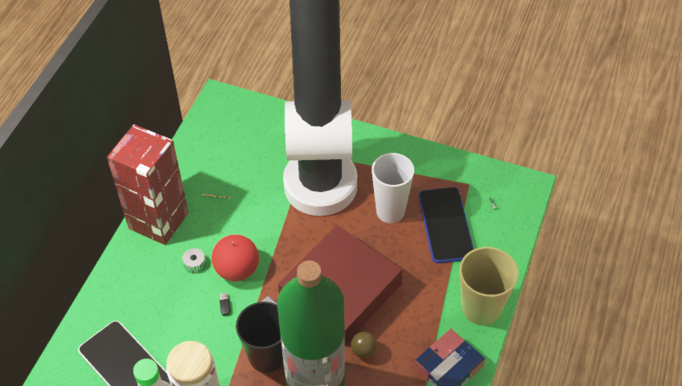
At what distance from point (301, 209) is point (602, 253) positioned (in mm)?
1319

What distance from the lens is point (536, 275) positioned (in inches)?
108.36

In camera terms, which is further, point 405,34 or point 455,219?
point 405,34

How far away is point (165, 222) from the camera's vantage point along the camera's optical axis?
1.668 metres

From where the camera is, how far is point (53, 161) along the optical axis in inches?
63.81

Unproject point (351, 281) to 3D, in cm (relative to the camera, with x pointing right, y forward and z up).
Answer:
(1.7, 160.4, -13.7)

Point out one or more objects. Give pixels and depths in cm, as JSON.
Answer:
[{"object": "cup", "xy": [260, 333], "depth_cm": 157.3}, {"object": "ball", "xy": [363, 345], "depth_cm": 154.8}]

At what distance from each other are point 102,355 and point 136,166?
0.960 feet

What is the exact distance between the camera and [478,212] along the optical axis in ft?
5.701

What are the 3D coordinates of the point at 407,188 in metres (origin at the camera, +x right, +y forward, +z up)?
(0.105, 1.649, 0.007)

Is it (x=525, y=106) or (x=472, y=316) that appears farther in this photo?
(x=525, y=106)

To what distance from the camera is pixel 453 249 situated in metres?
1.683

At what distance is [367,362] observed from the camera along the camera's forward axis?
1573 millimetres

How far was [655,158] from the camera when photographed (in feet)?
9.787

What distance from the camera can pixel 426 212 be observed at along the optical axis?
5.664 ft

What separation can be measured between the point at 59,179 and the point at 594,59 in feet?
6.640

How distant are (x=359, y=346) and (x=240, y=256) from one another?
23.4 centimetres

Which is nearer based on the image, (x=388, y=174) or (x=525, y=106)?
(x=388, y=174)
